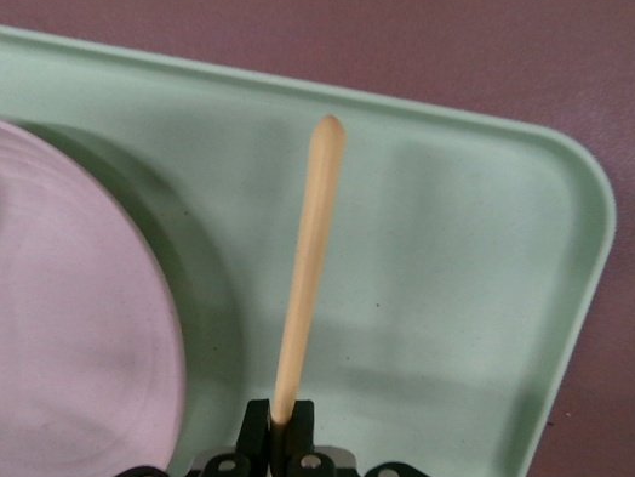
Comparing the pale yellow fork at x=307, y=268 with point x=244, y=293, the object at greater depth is point x=244, y=293.
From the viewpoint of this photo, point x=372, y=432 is eight inches away.
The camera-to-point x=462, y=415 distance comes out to seven inches.
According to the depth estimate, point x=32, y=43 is eight inches from the camera.
